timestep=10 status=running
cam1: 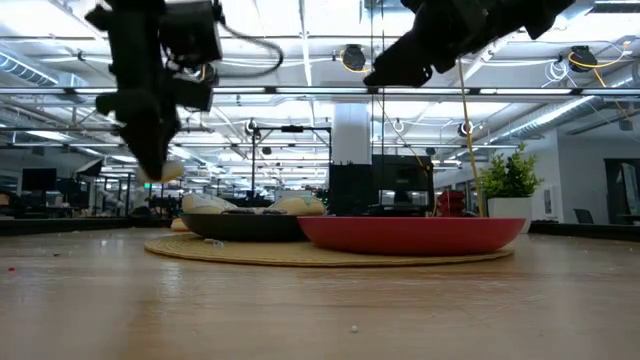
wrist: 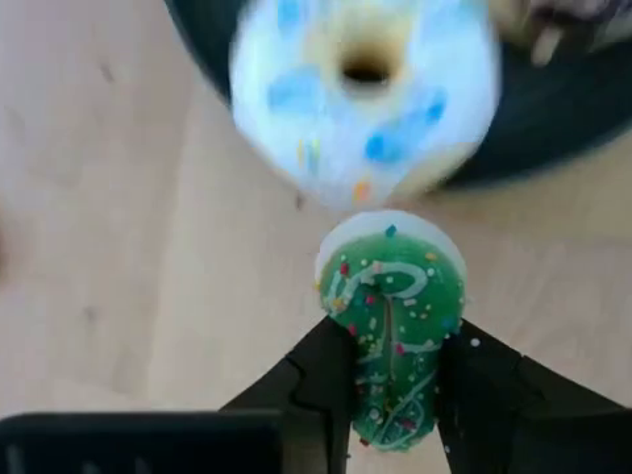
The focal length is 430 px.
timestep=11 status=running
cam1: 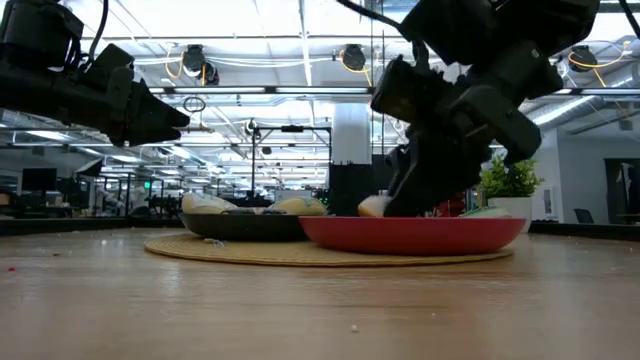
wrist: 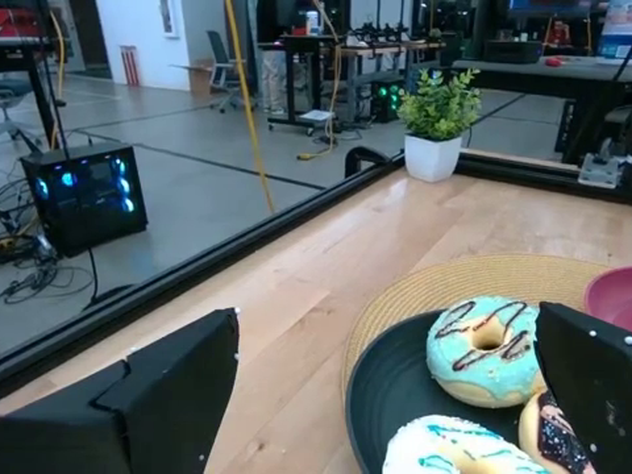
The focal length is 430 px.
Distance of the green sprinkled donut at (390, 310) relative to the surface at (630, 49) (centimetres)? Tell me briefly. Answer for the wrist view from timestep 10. I'd say 11.8 cm.
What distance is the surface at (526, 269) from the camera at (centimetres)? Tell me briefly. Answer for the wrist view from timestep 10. Estimated at 16.3 cm.
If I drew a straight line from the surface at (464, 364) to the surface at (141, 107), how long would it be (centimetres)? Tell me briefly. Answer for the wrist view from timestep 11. ~598.1 cm
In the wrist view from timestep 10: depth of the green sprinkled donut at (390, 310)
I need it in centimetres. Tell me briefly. That's 8.0 cm.
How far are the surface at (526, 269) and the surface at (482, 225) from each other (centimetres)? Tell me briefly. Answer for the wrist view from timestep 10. About 2.5 cm, straight-line.
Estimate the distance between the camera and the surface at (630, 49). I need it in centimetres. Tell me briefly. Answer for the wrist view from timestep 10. Close to 12.4 cm.
